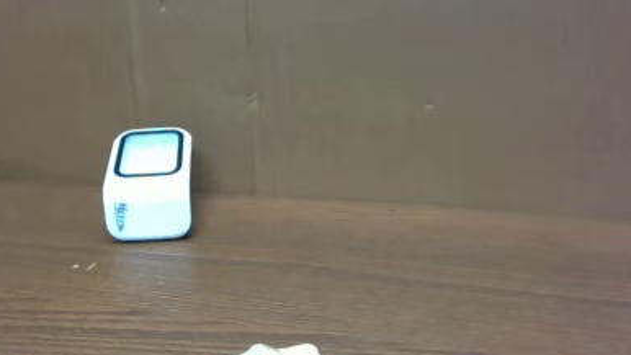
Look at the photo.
Is it more than 30 cm from the camera to pixel (61, 66)? Yes or no?
Yes
i need the depth for pixel (288, 318)
Give it in centimetres.
42.1 cm
How far is pixel (72, 321) from me, looking through this camera in centimetres?
40.6 cm
how far apart pixel (445, 149) and pixel (72, 321)
Give it in centimetres.
41.8 cm
Along the viewing direction, how far away is pixel (442, 33) in centimetres?
56.2 cm
